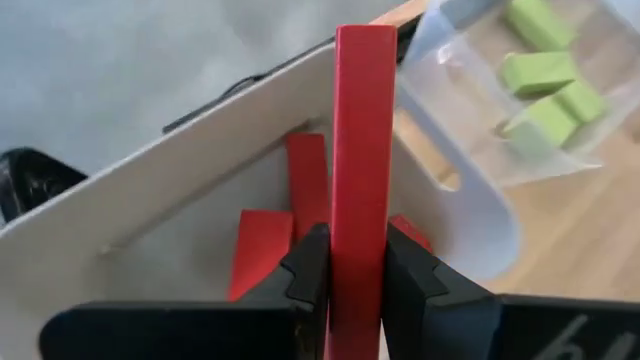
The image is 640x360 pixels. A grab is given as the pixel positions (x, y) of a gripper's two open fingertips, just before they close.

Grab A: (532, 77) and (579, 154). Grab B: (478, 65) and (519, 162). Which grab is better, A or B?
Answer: A

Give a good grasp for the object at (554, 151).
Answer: [[502, 162], [591, 135]]

